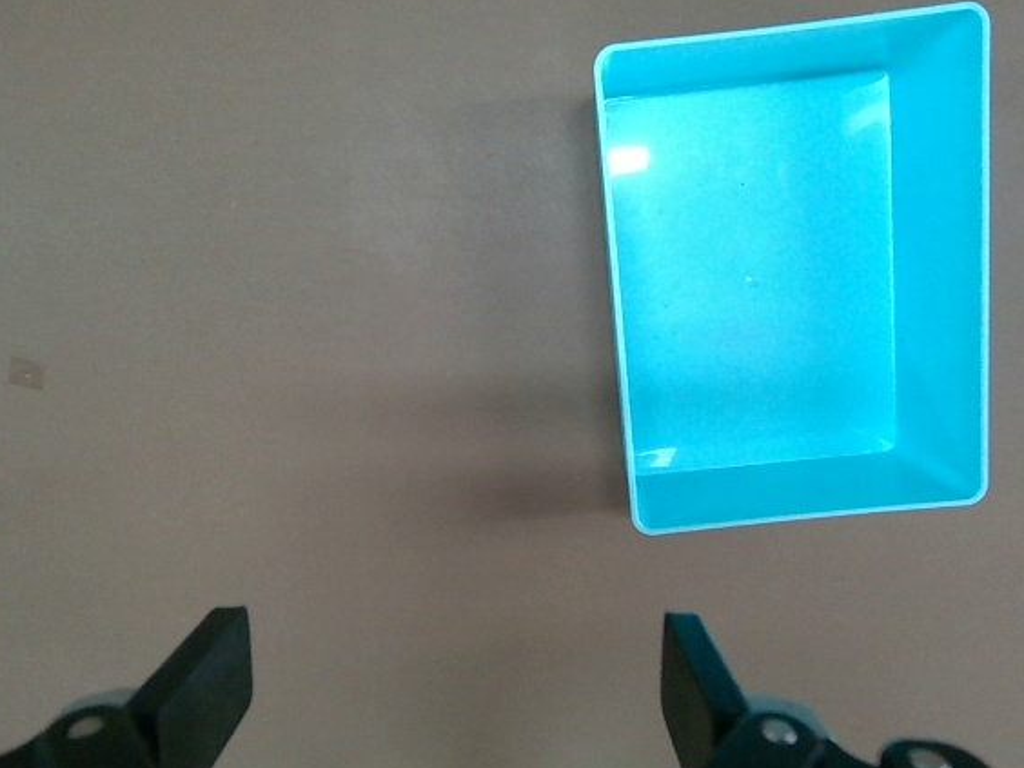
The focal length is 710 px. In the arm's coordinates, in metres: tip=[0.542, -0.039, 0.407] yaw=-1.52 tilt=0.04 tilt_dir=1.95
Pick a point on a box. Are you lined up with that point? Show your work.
Box: at (779, 37)
Going straight down, the gripper lands at: (510, 383)
Gap right in the image ≈ 0.175 m
Gap up in the image ≈ 0.234 m
Image right, in the arm's axes = (cos(yaw), sin(yaw)) = (cos(-1.52), sin(-1.52)) = (0.051, -0.999)
Image up, in the arm's axes = (-sin(yaw), cos(yaw)) = (0.999, 0.051)
Move = gap right × image right + gap up × image up = 0.175 × (0.051, -0.999) + 0.234 × (0.999, 0.051) = (0.243, -0.163) m
Target = tip + move = (0.542, -0.039) + (0.243, -0.163) = (0.785, -0.202) m
Length of the move = √(0.243² + (-0.163)²) = 0.293 m
Lined up (within 0.02 m)? 0.293 ≥ 0.02, so no
